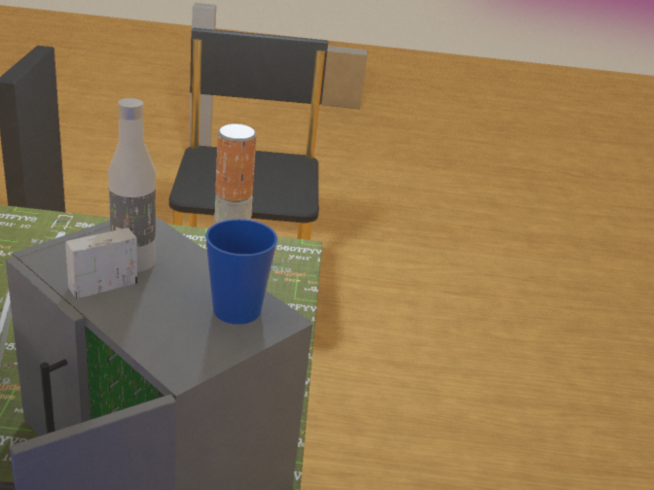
Which is farther from the spot the photo was taken from, the can at (236, 162) or the cup at (237, 271)? Answer: The can
Pick the farther one: the surface at (40, 464) or the surface at (18, 278). Answer: The surface at (18, 278)
What is the depth value of the surface at (273, 477)? A rough figure will do. Answer: About 1116 mm
Work out how far the bottle at (133, 184) is from the camera's viewpoint. A rough figure will do. Answer: About 1004 mm
Out of the surface at (205, 173) and the surface at (78, 463), which one is the farther away? Answer: The surface at (205, 173)
